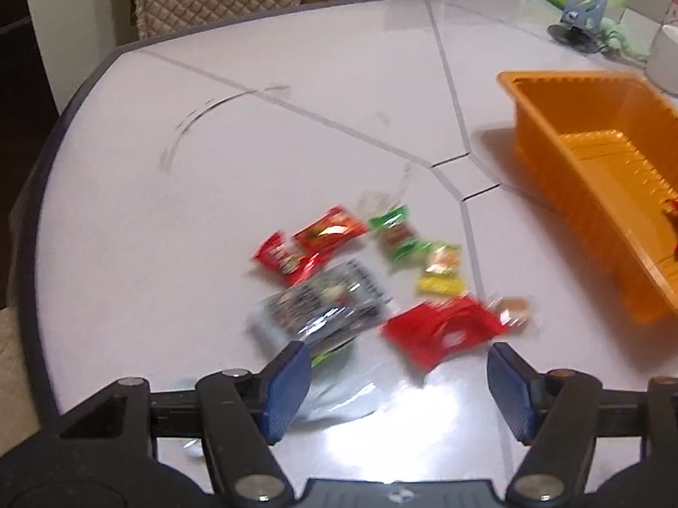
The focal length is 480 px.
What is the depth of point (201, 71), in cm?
46.9
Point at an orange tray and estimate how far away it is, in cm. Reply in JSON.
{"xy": [604, 157], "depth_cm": 47.1}
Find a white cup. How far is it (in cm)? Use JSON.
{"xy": [677, 57], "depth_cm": 57.5}
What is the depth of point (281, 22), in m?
0.563
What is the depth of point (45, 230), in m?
0.309
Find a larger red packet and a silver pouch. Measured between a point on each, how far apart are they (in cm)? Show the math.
Larger red packet: at (444, 328), depth ≈ 28.3 cm
Silver pouch: at (323, 306), depth ≈ 28.5 cm
Difference in the image plane ≈ 7.4 cm
Depth difference = 28.5 - 28.3 = 0.2 cm
Total distance = √(difference in the image plane² + depth difference²) = √(7.4² + 0.2²) = 7.4 cm
